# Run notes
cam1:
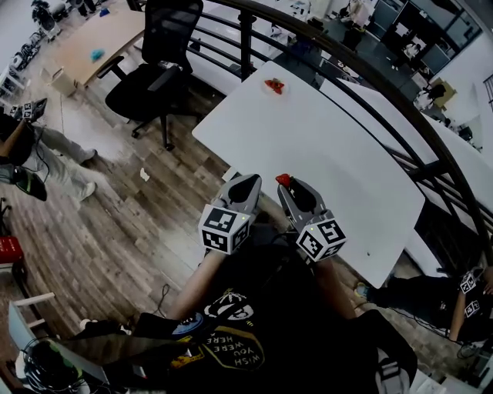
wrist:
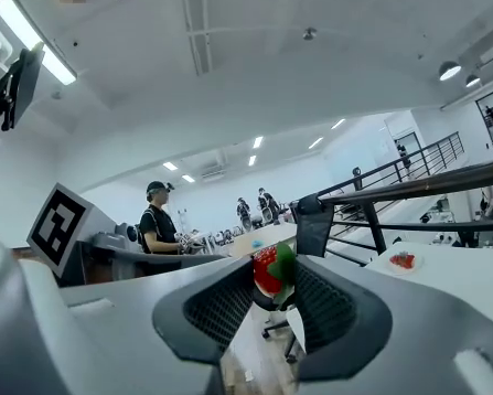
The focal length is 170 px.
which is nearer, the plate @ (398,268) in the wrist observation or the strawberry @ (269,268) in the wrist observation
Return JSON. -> {"result": "strawberry"}
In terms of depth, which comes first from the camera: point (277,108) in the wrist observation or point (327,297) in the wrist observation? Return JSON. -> {"result": "point (327,297) in the wrist observation"}
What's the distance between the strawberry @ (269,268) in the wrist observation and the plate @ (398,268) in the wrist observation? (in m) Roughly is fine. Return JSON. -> {"result_m": 0.64}
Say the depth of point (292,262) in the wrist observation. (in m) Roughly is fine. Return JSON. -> {"result_m": 0.10}
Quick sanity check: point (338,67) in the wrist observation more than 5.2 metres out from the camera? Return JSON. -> {"result": false}
